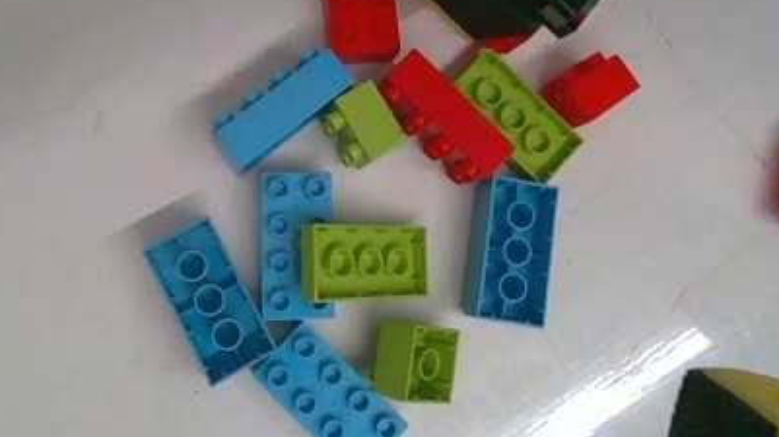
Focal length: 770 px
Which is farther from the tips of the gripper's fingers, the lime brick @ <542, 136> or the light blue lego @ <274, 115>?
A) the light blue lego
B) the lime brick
B)
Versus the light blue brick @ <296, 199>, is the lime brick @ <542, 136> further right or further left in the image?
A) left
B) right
B)
